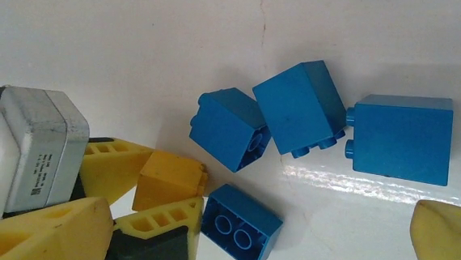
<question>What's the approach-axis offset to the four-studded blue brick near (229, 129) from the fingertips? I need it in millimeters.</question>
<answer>84 mm.</answer>
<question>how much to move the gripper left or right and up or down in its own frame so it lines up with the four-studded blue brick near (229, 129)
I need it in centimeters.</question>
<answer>Left 1.8 cm; down 2.3 cm.</answer>
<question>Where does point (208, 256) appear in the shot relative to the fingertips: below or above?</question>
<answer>Below.</answer>
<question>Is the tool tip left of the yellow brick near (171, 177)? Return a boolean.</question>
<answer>False</answer>
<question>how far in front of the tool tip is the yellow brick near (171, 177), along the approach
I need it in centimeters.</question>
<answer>9.7 cm.</answer>
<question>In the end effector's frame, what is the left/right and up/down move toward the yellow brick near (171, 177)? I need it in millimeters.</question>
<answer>Left 59 mm; down 69 mm.</answer>
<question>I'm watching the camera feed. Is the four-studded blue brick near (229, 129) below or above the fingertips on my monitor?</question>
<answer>Above.</answer>
